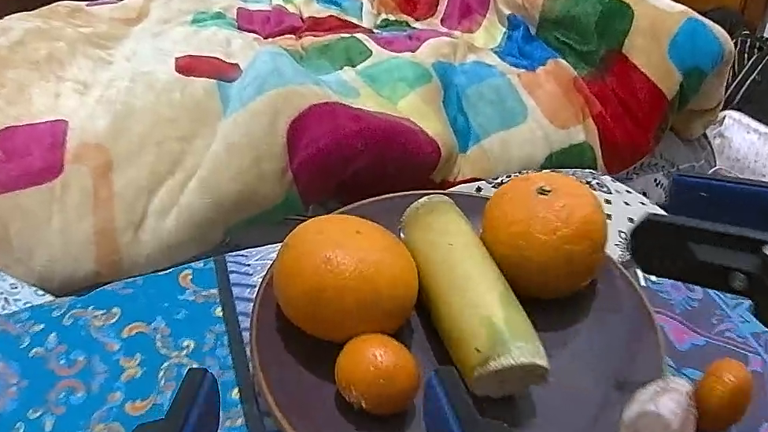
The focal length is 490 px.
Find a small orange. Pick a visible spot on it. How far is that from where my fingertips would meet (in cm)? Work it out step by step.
Where the fingertips would meet: pixel (322, 382), depth ≈ 13.1 cm
Small orange: pixel (376, 372), depth ≈ 17.4 cm
Forward = object depth − fingertip depth = 17.4 − 13.1 = 4.3 cm
Right of the fingertips ≈ 2.0 cm
Down from the fingertips ≈ 0.8 cm
Straight-line distance = √(forward² + right² + down²) = √(4.3² + 2.0² + 0.8²) = 4.8 cm
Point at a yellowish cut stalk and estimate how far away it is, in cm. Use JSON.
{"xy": [485, 330], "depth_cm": 17.8}
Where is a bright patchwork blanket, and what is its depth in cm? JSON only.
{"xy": [75, 145], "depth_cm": 41.6}
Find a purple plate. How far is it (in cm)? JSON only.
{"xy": [599, 337], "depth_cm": 20.9}
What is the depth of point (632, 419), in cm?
13.6
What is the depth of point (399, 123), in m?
0.434
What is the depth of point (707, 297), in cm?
23.5
